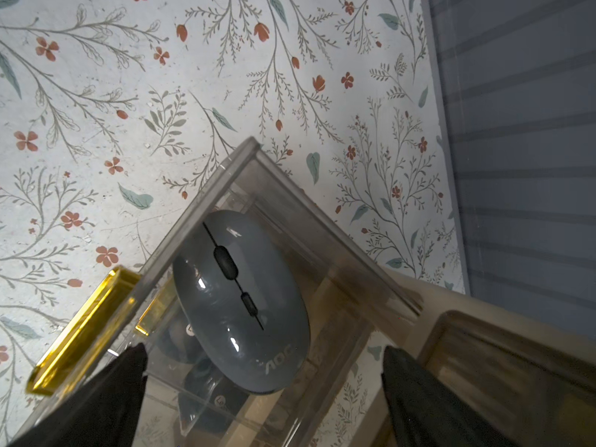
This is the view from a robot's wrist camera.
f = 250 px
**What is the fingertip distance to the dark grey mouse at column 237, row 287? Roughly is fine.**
~6 cm

